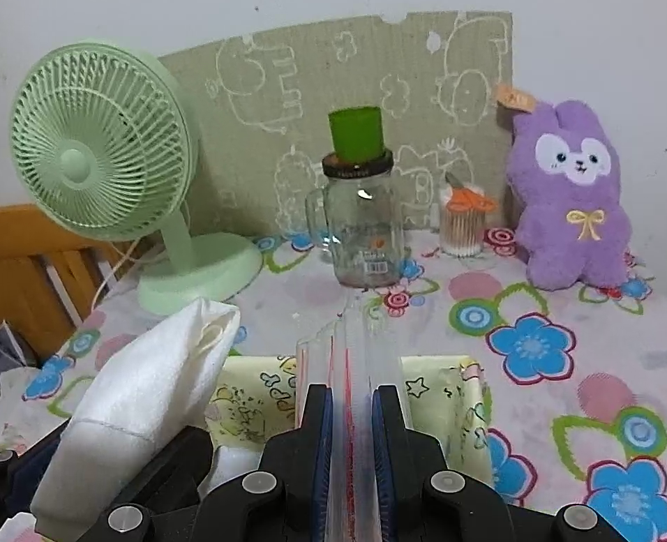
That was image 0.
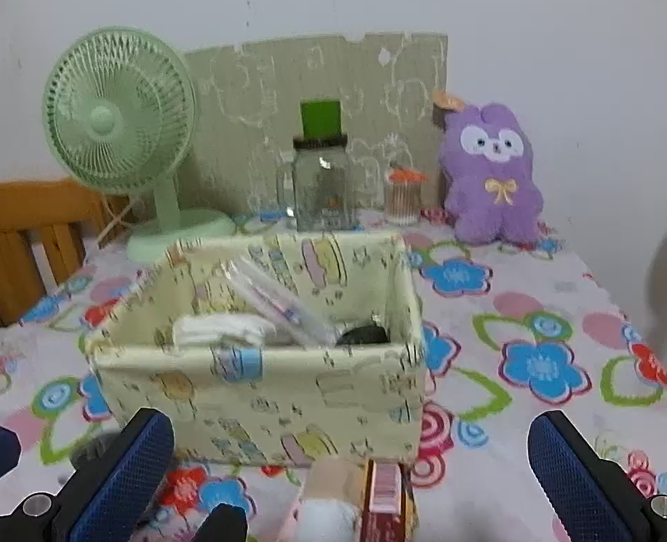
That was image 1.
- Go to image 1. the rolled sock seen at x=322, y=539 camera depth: 183 mm.
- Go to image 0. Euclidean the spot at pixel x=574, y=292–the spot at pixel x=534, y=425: 186 mm.
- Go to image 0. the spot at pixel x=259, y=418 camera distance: 264 mm.
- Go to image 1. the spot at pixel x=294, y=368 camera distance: 209 mm.
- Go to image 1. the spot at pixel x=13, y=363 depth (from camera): 360 mm.
